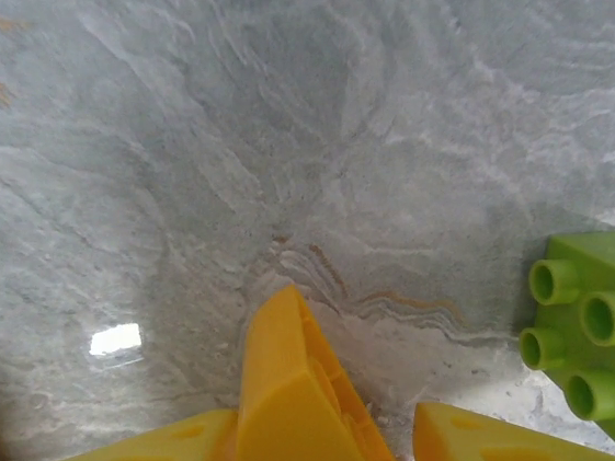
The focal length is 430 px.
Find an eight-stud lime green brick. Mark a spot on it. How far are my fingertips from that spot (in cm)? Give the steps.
Where the fingertips would meet: at (327, 425), depth ≈ 9.3 cm
Eight-stud lime green brick: at (600, 338), depth ≈ 7.4 cm
Forward = object depth - fingertip depth = 7.4 - 9.3 = -1.9 cm
Right of the fingertips ≈ 4.7 cm
Down from the fingertips ≈ -2.2 cm
Total distance = √(forward² + right² + down²) = √((-1.9)² + 4.7² + (-2.2)²) = 5.5 cm
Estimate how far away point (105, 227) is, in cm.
8.0
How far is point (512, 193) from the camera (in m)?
0.089
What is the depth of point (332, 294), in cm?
9.1
